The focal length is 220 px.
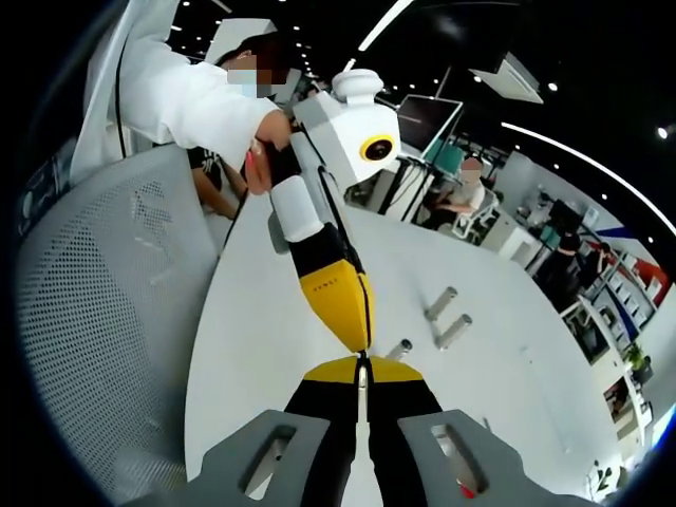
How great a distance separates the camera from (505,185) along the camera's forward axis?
417.0 cm

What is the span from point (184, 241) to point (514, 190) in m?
5.74

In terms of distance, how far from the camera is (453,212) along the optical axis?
209.9cm

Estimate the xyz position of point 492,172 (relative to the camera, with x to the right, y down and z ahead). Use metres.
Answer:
(3.422, -2.094, 4.370)

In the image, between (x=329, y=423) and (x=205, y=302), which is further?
(x=205, y=302)

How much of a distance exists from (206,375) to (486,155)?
6.00 metres

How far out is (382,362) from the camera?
0.10m

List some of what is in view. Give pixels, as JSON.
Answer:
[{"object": "thin cotter pin", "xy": [362, 377]}]

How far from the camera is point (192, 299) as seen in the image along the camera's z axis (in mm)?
214

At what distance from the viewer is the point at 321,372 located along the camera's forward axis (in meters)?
0.09

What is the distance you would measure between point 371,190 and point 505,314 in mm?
2439

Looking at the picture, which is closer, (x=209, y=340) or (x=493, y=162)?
(x=209, y=340)

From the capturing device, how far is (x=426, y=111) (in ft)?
2.06

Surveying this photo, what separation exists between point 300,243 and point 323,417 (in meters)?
0.08

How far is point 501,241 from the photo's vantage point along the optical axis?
2.81 meters

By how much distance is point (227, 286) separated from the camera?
0.24m

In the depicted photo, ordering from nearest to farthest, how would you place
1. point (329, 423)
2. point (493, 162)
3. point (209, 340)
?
point (329, 423) → point (209, 340) → point (493, 162)

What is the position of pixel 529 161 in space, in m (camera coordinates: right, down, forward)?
(4.244, -2.335, 3.698)
